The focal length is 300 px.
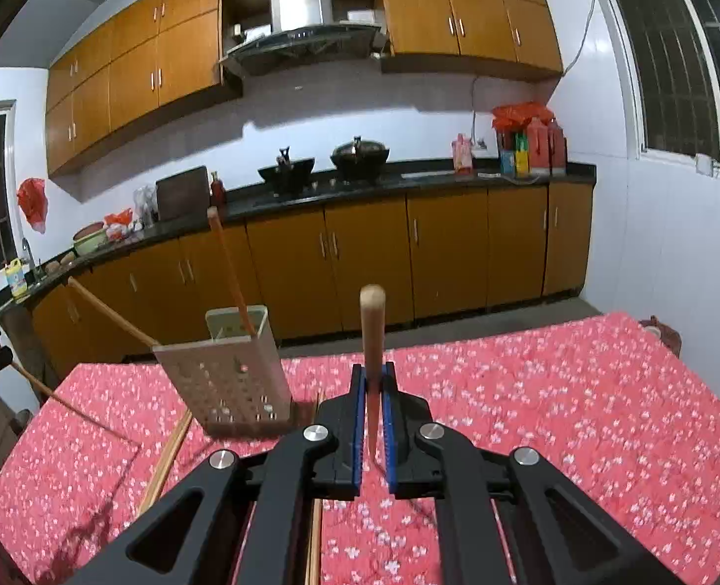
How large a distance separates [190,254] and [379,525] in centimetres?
148.4

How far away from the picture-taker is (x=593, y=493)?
17.7 centimetres

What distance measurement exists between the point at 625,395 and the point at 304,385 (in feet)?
1.46

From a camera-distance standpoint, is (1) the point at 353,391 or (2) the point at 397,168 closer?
(1) the point at 353,391

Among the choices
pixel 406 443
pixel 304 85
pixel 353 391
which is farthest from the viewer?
pixel 304 85

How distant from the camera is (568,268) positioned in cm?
151.5

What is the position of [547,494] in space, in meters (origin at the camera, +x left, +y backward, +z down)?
(-0.045, -0.051, 0.049)

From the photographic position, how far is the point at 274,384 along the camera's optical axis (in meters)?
0.30

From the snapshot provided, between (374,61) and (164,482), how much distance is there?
210.3 cm

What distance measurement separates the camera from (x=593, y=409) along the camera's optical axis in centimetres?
27.1

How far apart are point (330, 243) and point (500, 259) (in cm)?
87.6

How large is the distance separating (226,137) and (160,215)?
690mm

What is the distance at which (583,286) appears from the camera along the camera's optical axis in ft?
5.18

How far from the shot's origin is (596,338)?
1.281ft

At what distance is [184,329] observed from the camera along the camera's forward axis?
60.02 inches

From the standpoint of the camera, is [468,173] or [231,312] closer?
[231,312]

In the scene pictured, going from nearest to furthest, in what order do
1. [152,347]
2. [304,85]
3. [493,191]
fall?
1. [152,347]
2. [493,191]
3. [304,85]

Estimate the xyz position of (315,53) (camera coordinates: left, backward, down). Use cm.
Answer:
(26.5, -130.4, -133.4)

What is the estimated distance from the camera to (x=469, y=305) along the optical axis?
1.57 m

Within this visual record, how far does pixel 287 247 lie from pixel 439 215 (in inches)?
28.44

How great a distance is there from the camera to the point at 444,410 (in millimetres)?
333

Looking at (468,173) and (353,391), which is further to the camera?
(468,173)

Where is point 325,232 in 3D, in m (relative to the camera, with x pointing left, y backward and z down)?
(0.156, -1.367, -0.273)
